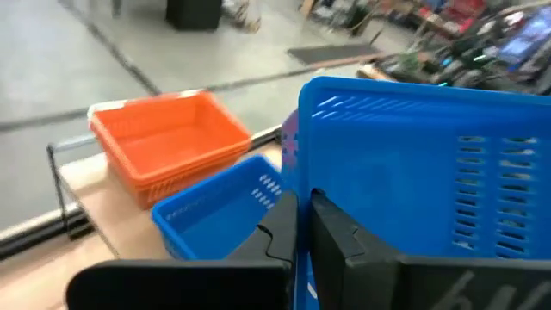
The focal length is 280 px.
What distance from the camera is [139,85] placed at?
6.722ft

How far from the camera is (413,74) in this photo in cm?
162.8

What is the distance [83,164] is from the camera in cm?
33.3

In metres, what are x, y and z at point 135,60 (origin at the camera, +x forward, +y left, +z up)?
(2.266, 1.161, 0.794)

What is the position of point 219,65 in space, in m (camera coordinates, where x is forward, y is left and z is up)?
(2.650, 0.555, 0.882)

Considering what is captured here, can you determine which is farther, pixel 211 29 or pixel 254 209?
pixel 211 29

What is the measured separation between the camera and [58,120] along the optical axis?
5.245 ft

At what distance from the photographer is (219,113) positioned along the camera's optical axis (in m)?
0.387

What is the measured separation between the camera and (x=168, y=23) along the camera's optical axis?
9.654 feet

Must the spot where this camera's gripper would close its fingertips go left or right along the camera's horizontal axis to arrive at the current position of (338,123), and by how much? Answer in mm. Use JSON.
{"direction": "right", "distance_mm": 25}

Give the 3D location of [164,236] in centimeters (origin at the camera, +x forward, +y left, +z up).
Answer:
(26.0, 10.5, -7.4)

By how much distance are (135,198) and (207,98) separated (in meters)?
0.168

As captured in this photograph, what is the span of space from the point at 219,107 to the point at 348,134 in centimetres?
26.3

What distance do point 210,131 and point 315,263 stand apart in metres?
0.343

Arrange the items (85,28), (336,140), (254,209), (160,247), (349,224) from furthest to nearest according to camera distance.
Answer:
1. (85,28)
2. (254,209)
3. (160,247)
4. (336,140)
5. (349,224)

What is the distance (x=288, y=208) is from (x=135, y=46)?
283.9 cm

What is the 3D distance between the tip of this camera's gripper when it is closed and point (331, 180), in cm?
5.6

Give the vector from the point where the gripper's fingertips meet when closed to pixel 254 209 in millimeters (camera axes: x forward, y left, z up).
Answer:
(255, 40, -49)

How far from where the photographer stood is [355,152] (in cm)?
16.5

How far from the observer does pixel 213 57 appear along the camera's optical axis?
2728 millimetres

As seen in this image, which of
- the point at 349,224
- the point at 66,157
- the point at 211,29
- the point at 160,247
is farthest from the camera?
the point at 211,29

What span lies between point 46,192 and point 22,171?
16.9 centimetres

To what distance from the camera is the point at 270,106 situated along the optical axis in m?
2.416

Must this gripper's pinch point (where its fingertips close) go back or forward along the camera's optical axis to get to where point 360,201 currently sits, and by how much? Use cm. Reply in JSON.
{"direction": "forward", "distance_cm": 5.9}

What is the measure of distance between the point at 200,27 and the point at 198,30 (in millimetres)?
76

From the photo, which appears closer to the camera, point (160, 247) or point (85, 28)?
point (160, 247)
